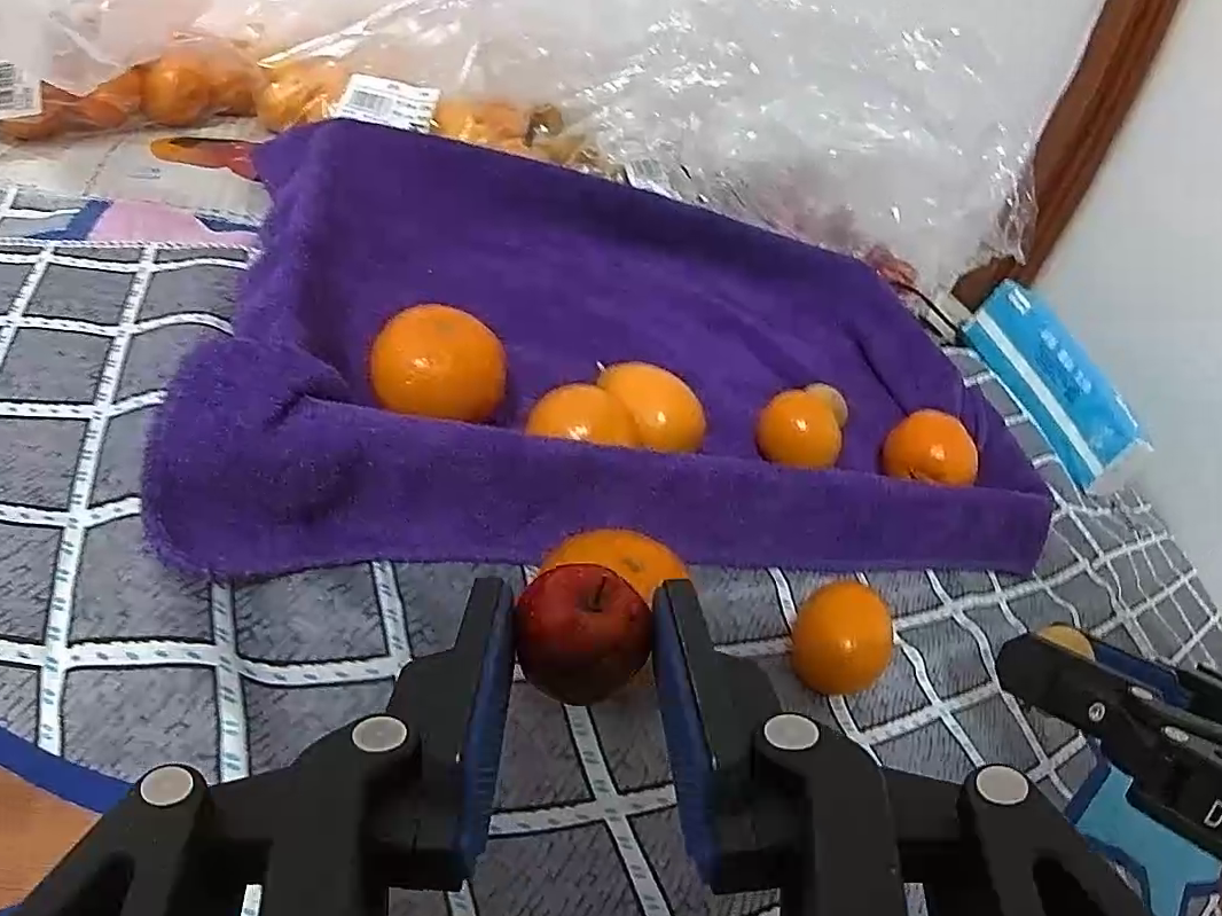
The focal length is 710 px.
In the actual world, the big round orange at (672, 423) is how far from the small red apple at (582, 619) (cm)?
roughly 11.7 centimeters
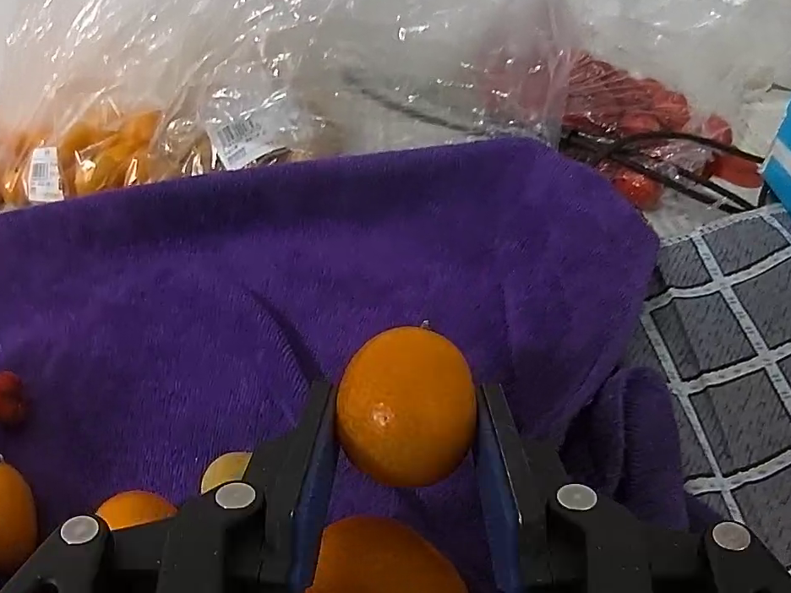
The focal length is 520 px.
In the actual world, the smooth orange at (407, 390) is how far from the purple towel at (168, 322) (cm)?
roughly 14.4 centimeters
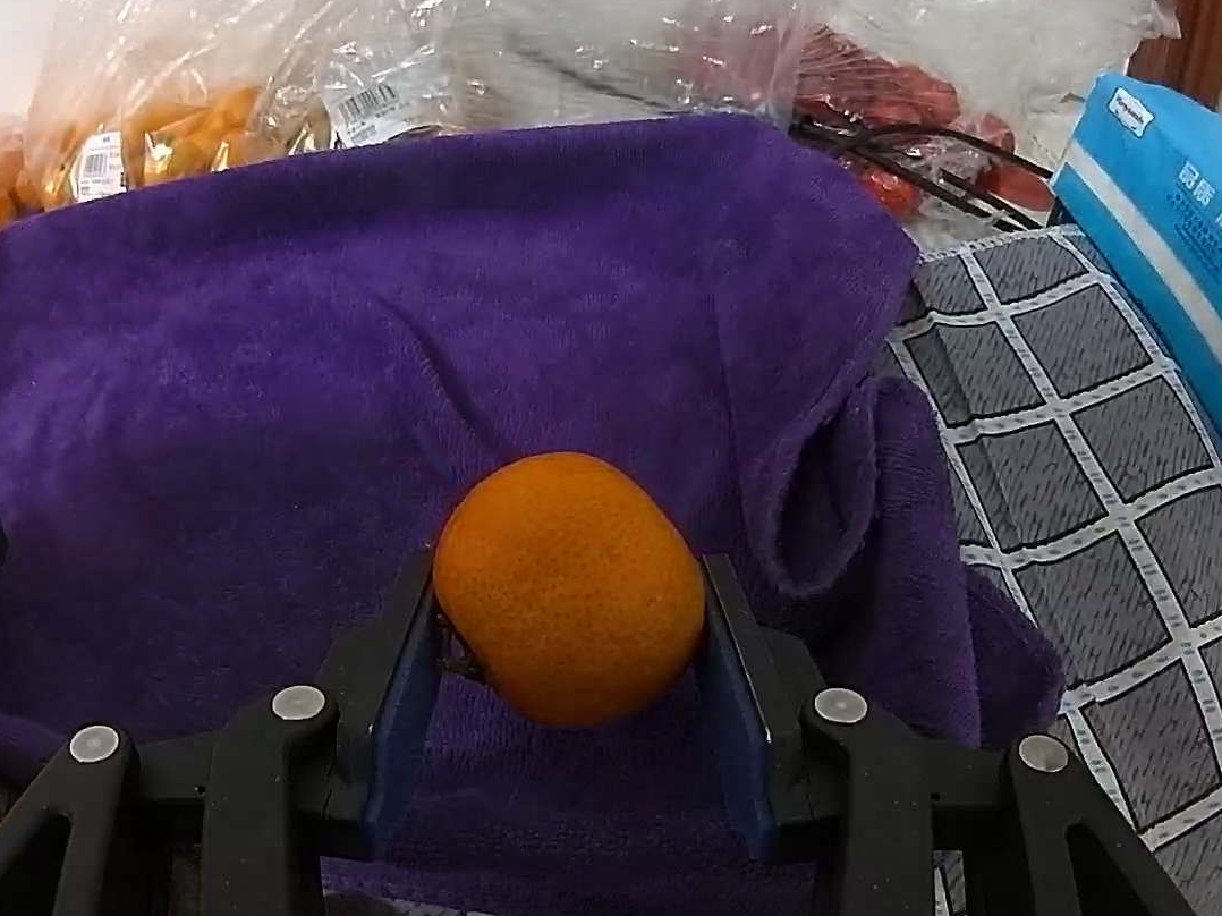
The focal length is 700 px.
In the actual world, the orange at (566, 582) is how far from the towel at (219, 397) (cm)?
roughly 14.9 centimeters
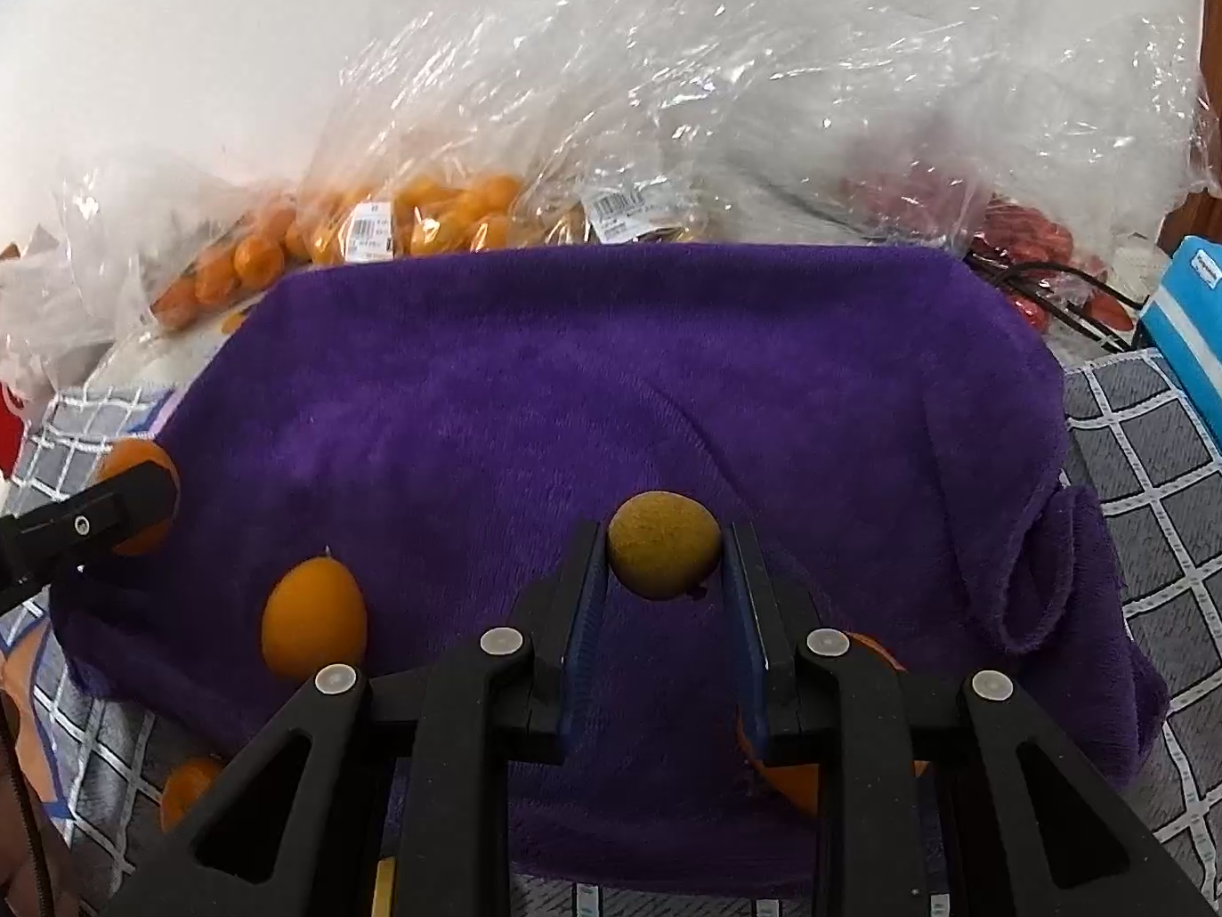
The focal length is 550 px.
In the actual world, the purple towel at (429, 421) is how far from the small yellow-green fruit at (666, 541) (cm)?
roughly 13.0 centimeters
